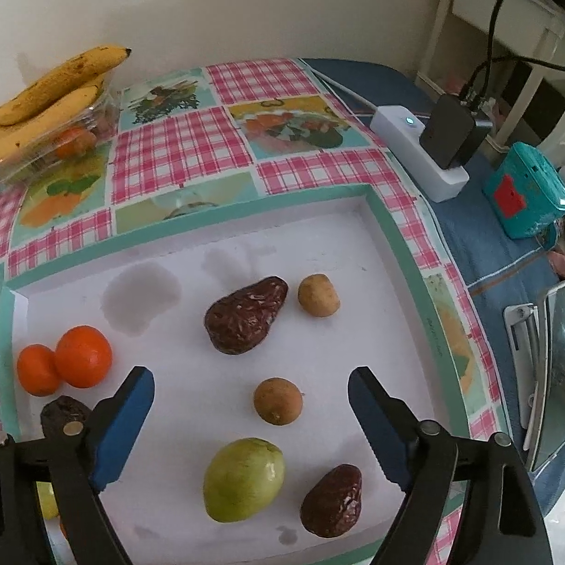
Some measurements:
**Question:** Need depth of the green pear-shaped fruit at pixel x=244, y=478 from the camera.
A) 11.1 cm
B) 7.2 cm
**Answer:** A

**Question:** the wrinkled dark oblong fruit at pixel x=239, y=322, width
A) 12.1 cm
B) 7.6 cm
C) 4.8 cm
D) 3.0 cm
**Answer:** D

**Question:** I'd like the real length of the wrinkled dark oblong fruit at pixel x=239, y=322, please.
A) 2.8 cm
B) 4.8 cm
**Answer:** B

**Question:** The wrinkled dark oblong fruit at pixel x=239, y=322 or the white power strip at pixel x=392, y=124, farther from camera?
A) the wrinkled dark oblong fruit
B) the white power strip
**Answer:** B

